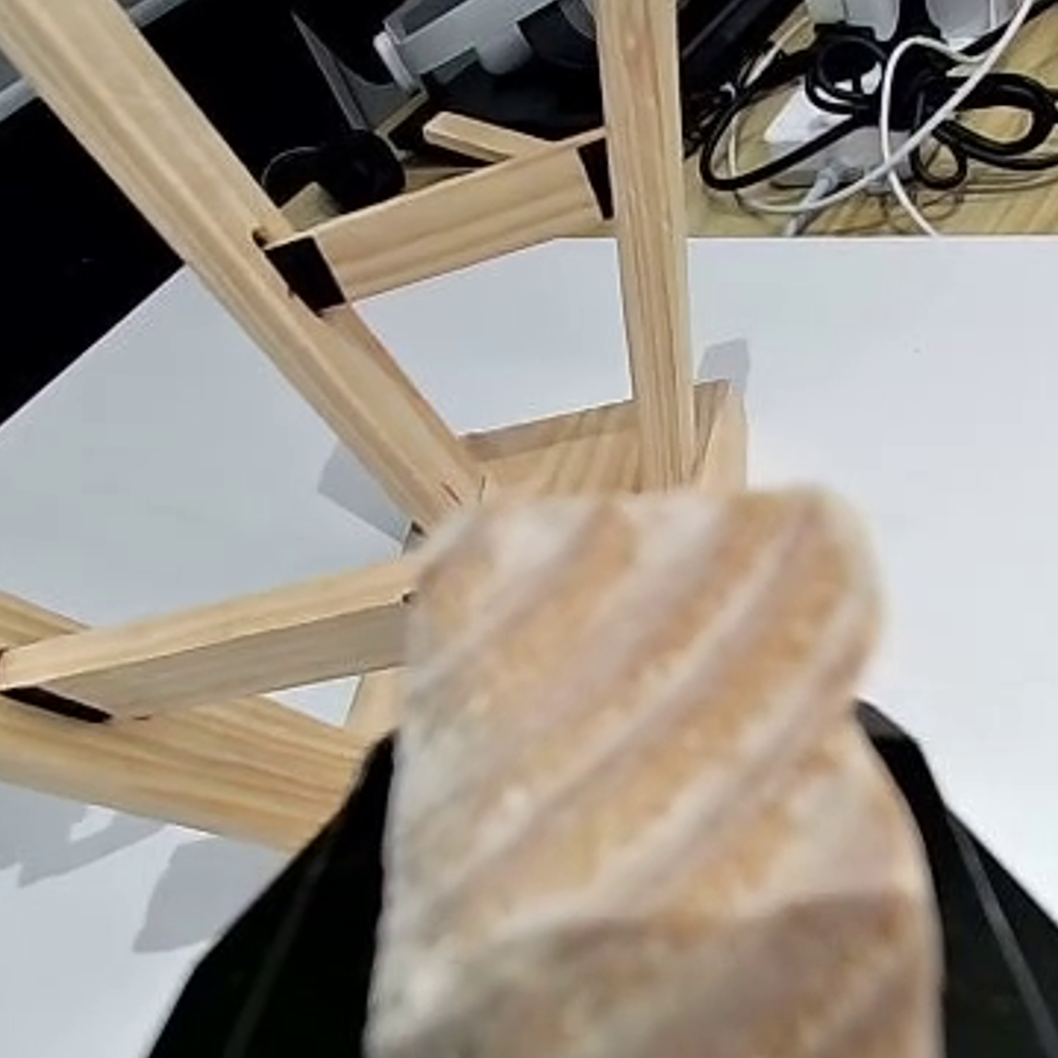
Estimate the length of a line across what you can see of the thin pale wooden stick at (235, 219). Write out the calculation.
Physical span: about 3.1 cm
Opposite edges: (186, 259), (264, 197)
Span in pixels = sqrt((264 - 186)^2 + (259 - 197)^2) = 100 px
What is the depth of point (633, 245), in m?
0.265
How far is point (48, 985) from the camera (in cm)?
32.5
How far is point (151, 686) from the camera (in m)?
0.200
